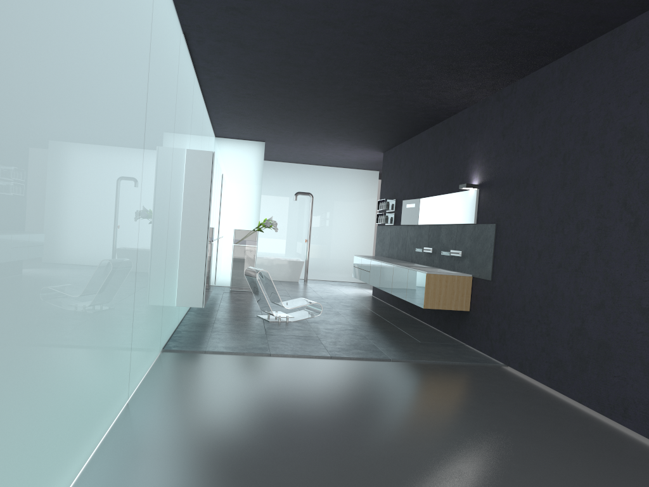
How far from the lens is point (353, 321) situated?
1013 centimetres

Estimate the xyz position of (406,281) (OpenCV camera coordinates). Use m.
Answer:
(1.38, 0.43, 9.45)

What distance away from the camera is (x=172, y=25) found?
582 cm

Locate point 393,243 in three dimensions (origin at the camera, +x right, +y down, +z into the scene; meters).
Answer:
(1.62, -0.29, 13.12)

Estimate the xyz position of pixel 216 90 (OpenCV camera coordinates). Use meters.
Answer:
(-1.80, -2.76, 9.38)

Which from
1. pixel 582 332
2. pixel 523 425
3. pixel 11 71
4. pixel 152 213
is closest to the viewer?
pixel 11 71

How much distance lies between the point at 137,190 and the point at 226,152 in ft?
32.8

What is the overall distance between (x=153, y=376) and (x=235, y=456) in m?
2.14

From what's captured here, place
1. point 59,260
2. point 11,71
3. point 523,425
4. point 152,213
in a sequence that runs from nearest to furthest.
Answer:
point 11,71, point 59,260, point 523,425, point 152,213

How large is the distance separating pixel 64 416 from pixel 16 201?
4.48 feet

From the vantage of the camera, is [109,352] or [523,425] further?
[523,425]

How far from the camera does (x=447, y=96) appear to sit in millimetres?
8659

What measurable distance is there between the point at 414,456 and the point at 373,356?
3217mm

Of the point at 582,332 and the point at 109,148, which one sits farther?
the point at 582,332

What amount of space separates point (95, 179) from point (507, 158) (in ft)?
19.5

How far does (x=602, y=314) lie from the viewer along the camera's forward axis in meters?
5.48

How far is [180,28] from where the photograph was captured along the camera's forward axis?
6.41 meters

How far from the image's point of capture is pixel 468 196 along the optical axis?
8868 mm

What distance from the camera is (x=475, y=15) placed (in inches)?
218

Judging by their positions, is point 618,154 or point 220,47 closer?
point 618,154

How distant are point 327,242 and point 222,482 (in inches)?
604

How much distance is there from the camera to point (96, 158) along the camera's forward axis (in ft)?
10.7

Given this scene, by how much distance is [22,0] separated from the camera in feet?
6.85
